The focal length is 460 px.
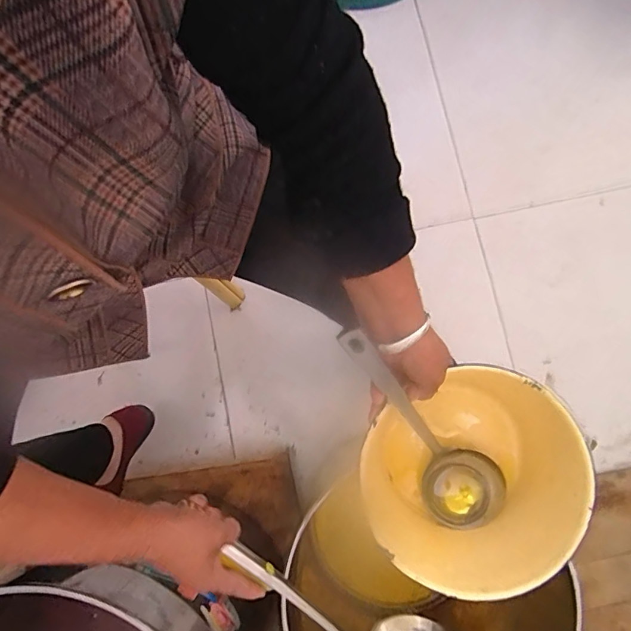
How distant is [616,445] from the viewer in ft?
2.957

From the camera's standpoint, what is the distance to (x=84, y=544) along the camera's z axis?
0.328m

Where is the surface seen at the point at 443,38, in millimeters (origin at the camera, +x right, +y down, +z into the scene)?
(288, -624, 1033)

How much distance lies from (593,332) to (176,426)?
34.93 inches

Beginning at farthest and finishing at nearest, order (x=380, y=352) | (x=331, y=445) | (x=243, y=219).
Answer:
(x=331, y=445), (x=243, y=219), (x=380, y=352)

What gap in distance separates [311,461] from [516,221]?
2.191 feet

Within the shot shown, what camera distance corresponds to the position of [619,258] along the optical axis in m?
0.961

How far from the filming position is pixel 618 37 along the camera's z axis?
105.5 cm

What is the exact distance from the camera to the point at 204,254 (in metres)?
0.464

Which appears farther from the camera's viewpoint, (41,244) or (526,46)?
(526,46)

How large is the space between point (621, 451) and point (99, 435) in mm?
974

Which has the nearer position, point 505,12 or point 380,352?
point 380,352

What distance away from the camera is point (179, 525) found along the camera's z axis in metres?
0.378

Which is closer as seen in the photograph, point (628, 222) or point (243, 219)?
point (243, 219)

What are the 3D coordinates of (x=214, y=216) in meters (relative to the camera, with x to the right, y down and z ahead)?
(-0.095, -0.093, 0.433)

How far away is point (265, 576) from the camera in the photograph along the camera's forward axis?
44.1 centimetres

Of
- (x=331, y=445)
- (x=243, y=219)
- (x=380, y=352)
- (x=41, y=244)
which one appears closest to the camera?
(x=41, y=244)

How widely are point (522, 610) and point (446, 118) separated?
0.927 m

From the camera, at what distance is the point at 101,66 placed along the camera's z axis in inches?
6.69

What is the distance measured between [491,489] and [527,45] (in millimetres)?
1009

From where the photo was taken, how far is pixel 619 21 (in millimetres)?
1050

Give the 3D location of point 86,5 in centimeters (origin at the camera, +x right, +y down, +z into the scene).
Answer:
(-7.5, -10.2, 15.0)

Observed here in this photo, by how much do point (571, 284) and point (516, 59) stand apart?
20.62 inches
